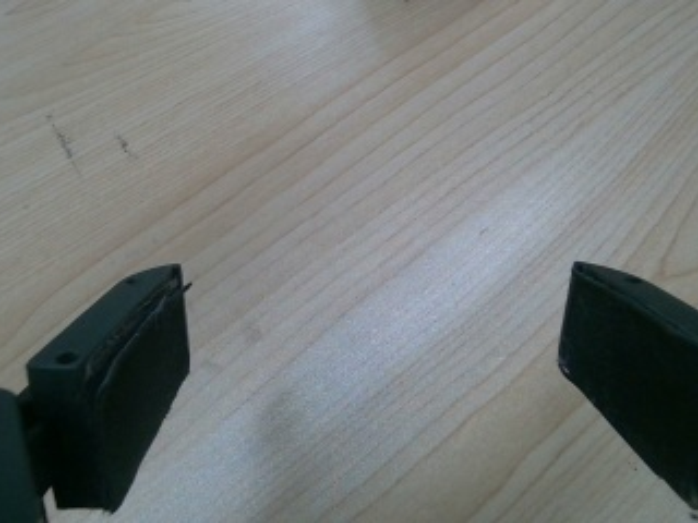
**Question:** Distance of the spot at (70, 454) from the lens? No need to be exact.
**Answer:** Approx. 6 cm

**Question:** What's the camera's distance to the spot at (472, 456)? No need to be exact.
**Answer:** Approx. 14 cm

**Question:** Estimate how far from the lens the spot at (422, 199) is. No need to be exact.
**Answer:** Approx. 17 cm

**Question:** quick q: the spot at (16, 168) under 8 cm from the cam?
**Answer:** No

**Question:** Estimate the camera's range to the spot at (223, 214). No need to be exact.
**Answer:** Approx. 17 cm

